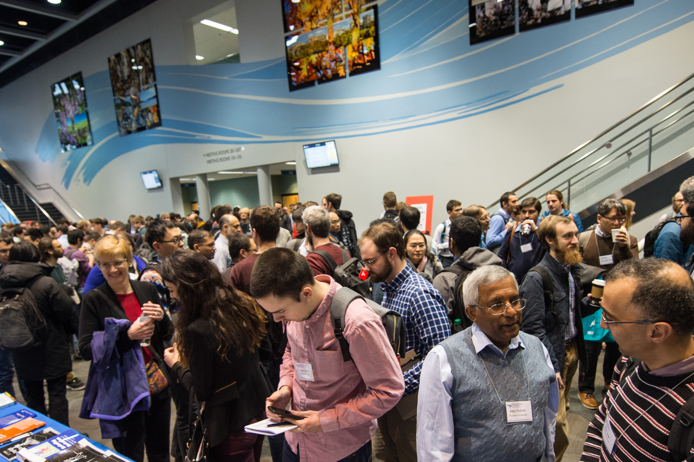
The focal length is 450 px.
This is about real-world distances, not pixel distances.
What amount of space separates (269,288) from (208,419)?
81 cm

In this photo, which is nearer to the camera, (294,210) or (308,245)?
(308,245)

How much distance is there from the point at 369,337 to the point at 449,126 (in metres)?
7.07

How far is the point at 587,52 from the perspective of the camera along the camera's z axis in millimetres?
6622

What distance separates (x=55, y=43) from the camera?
16.0 m

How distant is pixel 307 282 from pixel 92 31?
52.9 feet

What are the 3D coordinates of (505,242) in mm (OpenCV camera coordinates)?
(1830, 169, 5093)

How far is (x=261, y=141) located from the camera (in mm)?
10896

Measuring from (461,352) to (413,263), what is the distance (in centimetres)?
190

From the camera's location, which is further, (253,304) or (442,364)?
(253,304)

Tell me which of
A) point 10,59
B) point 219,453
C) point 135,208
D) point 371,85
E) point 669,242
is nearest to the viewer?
point 219,453

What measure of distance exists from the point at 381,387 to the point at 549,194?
439cm

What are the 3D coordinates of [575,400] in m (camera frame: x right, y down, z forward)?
(2.03, 1.51, 3.73)

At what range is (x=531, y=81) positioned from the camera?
7109 millimetres

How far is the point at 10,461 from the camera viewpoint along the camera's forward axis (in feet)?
6.27

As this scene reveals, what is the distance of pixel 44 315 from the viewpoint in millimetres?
3102

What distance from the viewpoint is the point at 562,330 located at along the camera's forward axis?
8.72ft

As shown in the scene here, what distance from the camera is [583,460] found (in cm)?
131

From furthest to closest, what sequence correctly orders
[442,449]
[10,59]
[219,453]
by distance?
[10,59], [219,453], [442,449]

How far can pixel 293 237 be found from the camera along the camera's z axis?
6.57 m

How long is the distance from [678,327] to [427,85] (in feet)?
25.4

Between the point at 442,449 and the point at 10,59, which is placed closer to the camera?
the point at 442,449

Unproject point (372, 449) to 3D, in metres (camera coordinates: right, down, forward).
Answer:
(0.15, 1.28, 2.45)
